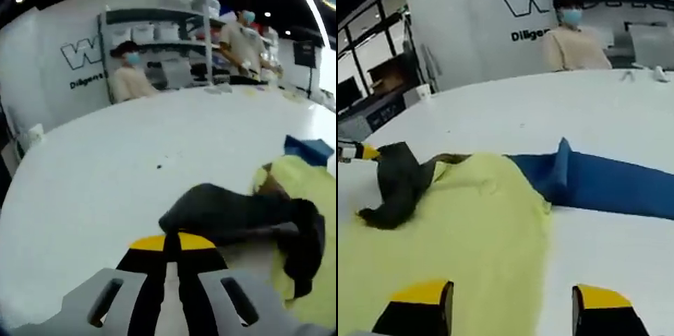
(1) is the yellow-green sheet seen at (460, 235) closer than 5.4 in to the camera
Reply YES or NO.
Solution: NO
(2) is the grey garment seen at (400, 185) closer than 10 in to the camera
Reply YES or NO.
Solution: NO
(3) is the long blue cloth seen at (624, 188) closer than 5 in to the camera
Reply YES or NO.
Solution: NO
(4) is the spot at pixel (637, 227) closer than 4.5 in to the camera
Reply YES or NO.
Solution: NO
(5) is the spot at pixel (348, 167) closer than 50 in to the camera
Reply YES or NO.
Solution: YES
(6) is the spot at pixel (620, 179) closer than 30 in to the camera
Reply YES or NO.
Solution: YES
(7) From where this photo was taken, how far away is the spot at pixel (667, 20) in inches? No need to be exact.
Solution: 66 in
